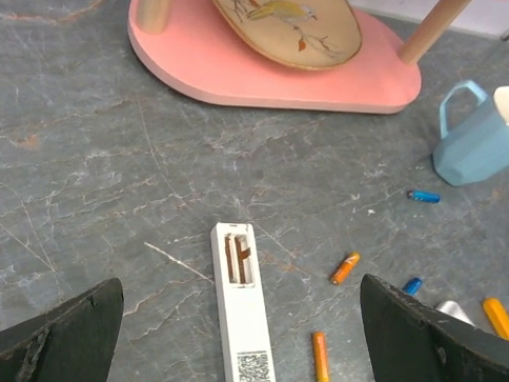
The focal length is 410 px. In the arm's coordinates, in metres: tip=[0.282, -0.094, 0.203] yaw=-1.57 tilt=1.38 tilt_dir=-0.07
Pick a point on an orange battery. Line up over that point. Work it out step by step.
Orange battery: pixel (318, 337)
Where the gripper would land: (156, 377)
Gap right in the image ≈ 0.137 m
Gap up in the image ≈ 0.040 m
Image right, in the arm's axes = (cos(yaw), sin(yaw)) = (cos(-1.57), sin(-1.57)) = (0.001, -1.000)
Image up, in the arm's axes = (-sin(yaw), cos(yaw)) = (1.000, 0.001)
Move = gap right × image right + gap up × image up = 0.137 × (0.001, -1.000) + 0.040 × (1.000, 0.001) = (0.040, -0.137) m
Target = tip + move = (0.282, -0.094) + (0.040, -0.137) = (0.322, -0.231) m
Distance to move = √(0.040² + (-0.137)²) = 0.143 m
Lined up before moving (within 0.02 m)? 0.143 ≥ 0.02, so no
